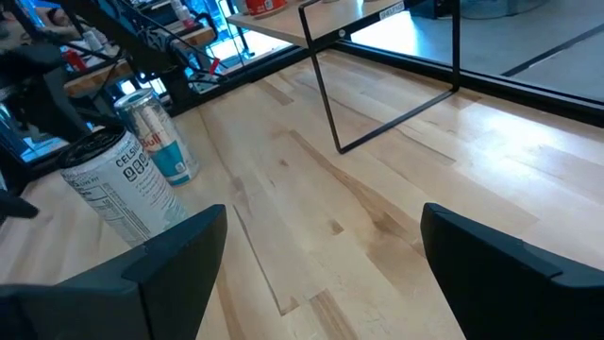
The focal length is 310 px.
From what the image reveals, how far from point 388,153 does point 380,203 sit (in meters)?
0.084

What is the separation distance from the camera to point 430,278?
0.238m

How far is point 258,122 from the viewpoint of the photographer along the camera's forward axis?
0.545 metres

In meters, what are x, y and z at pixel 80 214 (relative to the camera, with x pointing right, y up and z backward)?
(-0.342, -0.069, -0.474)

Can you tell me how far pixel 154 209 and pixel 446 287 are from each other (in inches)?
10.37

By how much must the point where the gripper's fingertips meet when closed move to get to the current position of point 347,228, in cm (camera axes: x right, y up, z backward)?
(3.7, -3.8, -19.2)

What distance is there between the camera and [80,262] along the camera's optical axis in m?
0.383

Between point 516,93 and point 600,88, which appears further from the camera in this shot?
point 600,88

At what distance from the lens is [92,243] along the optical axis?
1.334 feet

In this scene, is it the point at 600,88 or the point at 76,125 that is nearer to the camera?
the point at 76,125

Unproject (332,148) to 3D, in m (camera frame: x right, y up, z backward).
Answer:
(0.045, 0.029, -0.413)

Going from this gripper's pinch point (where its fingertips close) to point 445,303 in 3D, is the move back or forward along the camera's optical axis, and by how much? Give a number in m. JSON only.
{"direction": "forward", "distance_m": 0.111}

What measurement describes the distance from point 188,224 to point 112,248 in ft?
1.219

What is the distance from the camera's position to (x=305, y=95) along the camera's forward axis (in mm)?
573

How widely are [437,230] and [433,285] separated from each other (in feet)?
0.526

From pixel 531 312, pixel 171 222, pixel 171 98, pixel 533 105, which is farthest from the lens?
pixel 171 98

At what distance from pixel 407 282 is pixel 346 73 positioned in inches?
17.91

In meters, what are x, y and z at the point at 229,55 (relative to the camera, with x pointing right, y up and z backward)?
(-0.169, 0.280, -0.742)

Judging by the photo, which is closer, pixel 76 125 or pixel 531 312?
pixel 531 312

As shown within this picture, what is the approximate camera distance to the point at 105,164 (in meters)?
0.244

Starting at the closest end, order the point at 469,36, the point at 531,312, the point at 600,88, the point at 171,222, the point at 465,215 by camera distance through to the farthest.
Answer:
the point at 531,312 → the point at 465,215 → the point at 171,222 → the point at 600,88 → the point at 469,36

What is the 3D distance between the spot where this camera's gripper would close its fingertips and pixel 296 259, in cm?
19.2

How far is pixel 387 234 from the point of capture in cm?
28.2

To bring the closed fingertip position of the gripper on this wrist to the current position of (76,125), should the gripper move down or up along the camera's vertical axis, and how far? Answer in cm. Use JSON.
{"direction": "up", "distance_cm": 6.0}

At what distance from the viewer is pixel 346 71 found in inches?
23.95

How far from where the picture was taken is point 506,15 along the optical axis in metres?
2.159

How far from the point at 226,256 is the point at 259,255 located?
0.037 m
